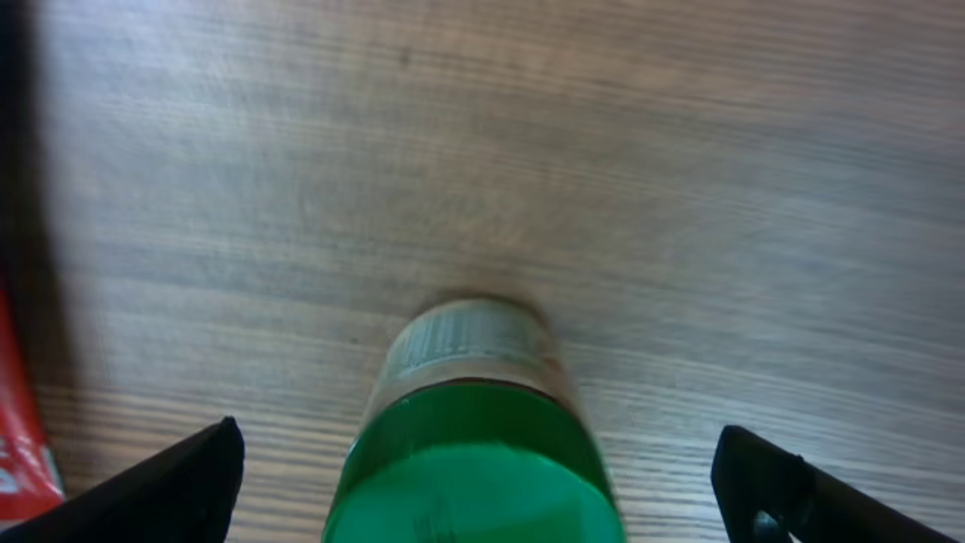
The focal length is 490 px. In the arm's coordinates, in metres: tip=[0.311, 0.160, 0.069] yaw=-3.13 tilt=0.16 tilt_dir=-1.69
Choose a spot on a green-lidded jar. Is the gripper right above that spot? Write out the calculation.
Green-lidded jar: pixel (474, 469)
Spot straight below the gripper: (476, 449)
Gap right in the picture ≈ 0.000 m
Gap up in the picture ≈ -0.002 m
Picture right, in the arm's axes = (cos(yaw), sin(yaw)) = (cos(-3.13), sin(-3.13)) = (-1.000, -0.012)
Picture up, in the arm's axes = (-sin(yaw), cos(yaw)) = (0.012, -1.000)
Move = gap right × picture right + gap up × picture up = 0.000 × (-1.000, -0.012) + (-0.002) × (0.012, -1.000) = (0.000, 0.002) m
Target = tip + move = (0.311, 0.160) + (0.000, 0.002) = (0.311, 0.162) m
Length of the move = √(0.000² + 0.002²) = 0.002 m
Lined up (within 0.02 m)? 0.002 < 0.02, so yes
